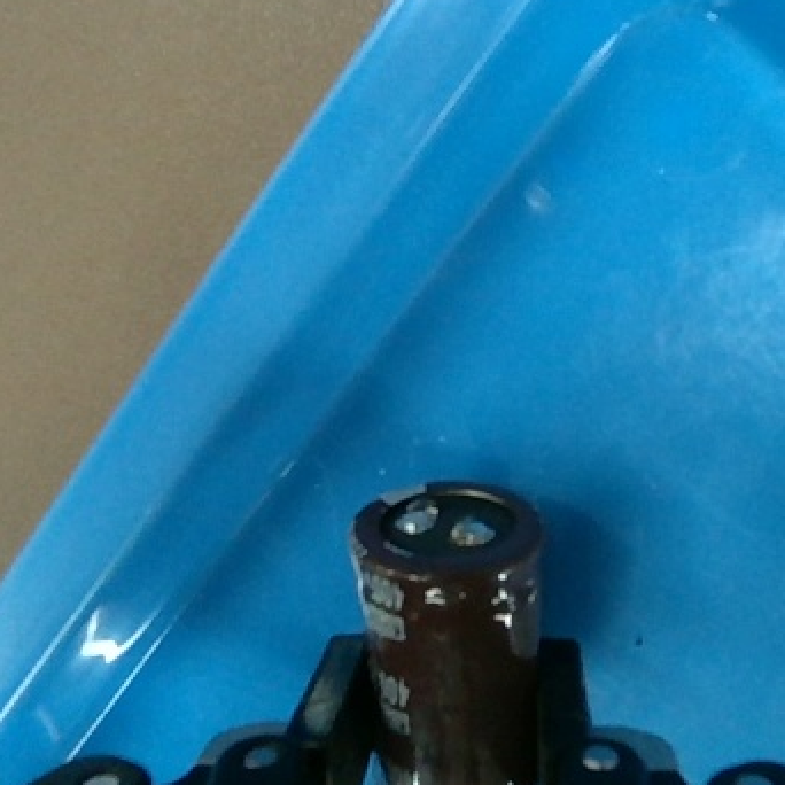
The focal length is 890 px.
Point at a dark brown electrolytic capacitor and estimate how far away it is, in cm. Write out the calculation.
Location: (446, 552)
Opposite edges: (375, 687), (535, 687)
Apparent span = 535 - 375 = 160 px
True span ≈ 2.5 cm
Depth = focal length × true span / apparent span = 890 × 2.5 / 160 = 13.9 cm
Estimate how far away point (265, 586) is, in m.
0.16
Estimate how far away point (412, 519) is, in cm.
13.9
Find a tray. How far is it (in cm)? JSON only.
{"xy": [742, 212], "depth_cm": 13.8}
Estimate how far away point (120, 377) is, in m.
0.16
